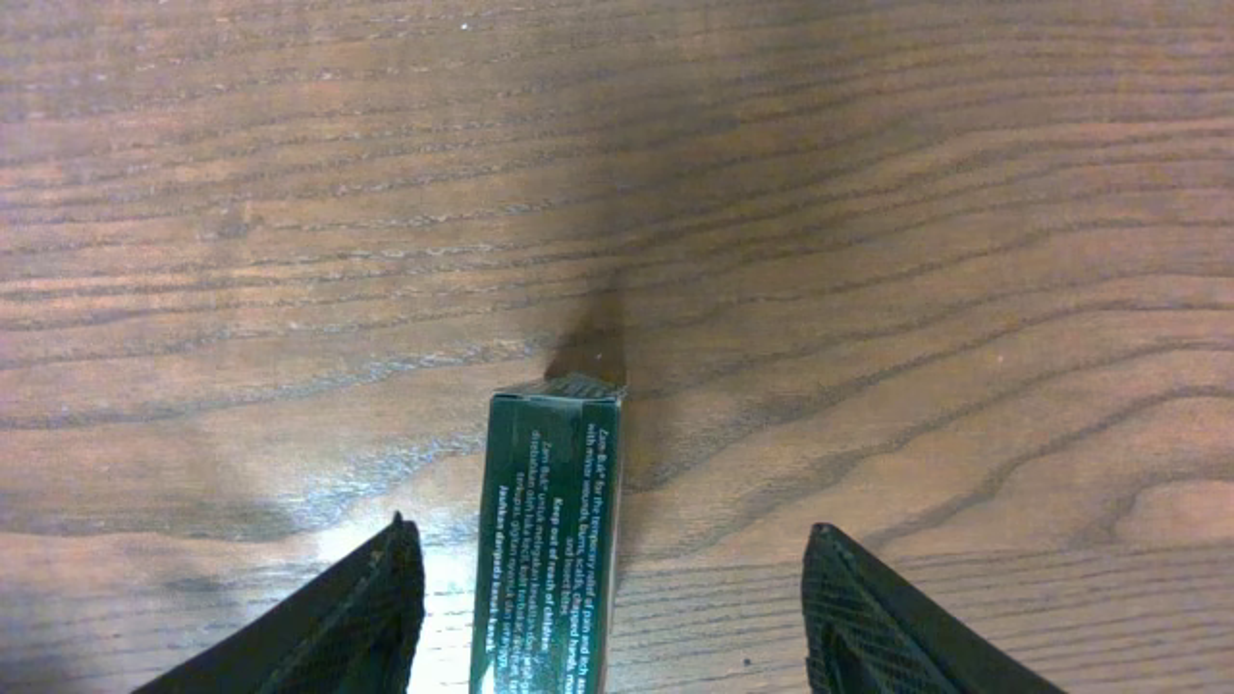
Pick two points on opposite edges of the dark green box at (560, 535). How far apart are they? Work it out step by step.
True size ≈ 2.4 cm
Opposite edges: (481, 530), (614, 540)
Apparent size = √((614 − 481)² + (540 − 530)²) = 133 px
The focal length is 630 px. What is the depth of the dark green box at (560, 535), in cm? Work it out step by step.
Depth = focal length × true size ÷ apparent size = 630 × 2.4 ÷ 133 = 11.4 cm
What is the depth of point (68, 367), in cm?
17.3
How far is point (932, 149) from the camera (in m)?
0.18
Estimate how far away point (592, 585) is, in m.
0.11
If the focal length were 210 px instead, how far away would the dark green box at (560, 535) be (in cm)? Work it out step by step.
Depth = focal length × true size ÷ apparent size = 210 × 2.4 ÷ 133 = 3.8 cm
